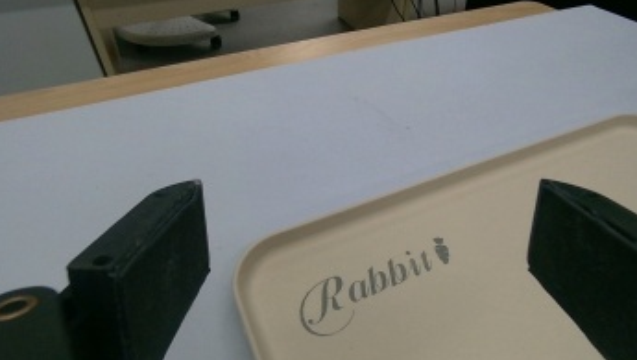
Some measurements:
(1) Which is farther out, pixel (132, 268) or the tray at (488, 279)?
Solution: The tray at (488, 279).
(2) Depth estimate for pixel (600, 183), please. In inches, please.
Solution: ~11.4 inches.
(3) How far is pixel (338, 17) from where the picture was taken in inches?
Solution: ~81.3 inches.
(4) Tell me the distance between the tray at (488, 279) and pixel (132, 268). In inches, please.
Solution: ~8.5 inches.
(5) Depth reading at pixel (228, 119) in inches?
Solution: ~14.2 inches.
